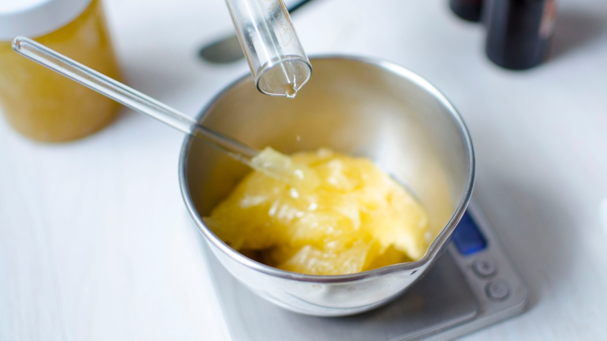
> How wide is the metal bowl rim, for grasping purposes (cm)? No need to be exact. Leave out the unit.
11
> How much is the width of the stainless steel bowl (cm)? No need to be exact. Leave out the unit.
14
